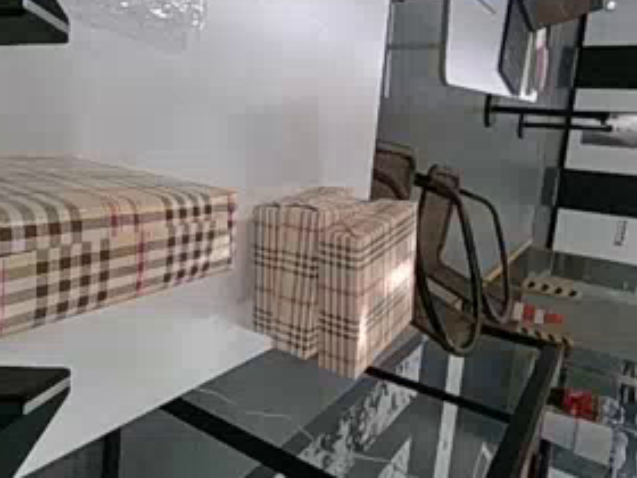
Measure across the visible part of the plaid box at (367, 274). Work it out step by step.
True size: about 11.3 cm
Opposite edges: (367, 205), (367, 365)
Apparent size = 365 - 205 = 160 px
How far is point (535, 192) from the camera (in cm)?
755.0
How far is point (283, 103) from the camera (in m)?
0.381
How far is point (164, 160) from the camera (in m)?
0.289
